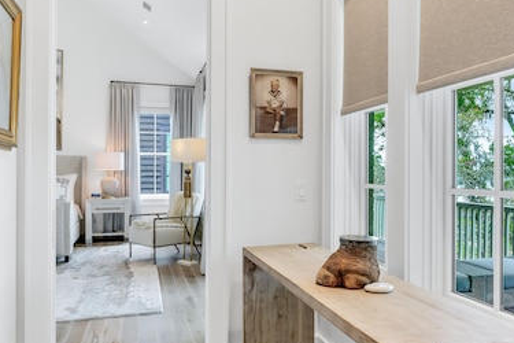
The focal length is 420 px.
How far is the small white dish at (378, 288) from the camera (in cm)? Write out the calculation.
Opposite edges: (363, 288), (394, 288)
Physical size ~ 10.3 cm
Size in pixels = 394 - 363 = 31 px
Depth = focal length * physical size / size in pixels = 420 * 10.3 / 31 = 139.5 cm
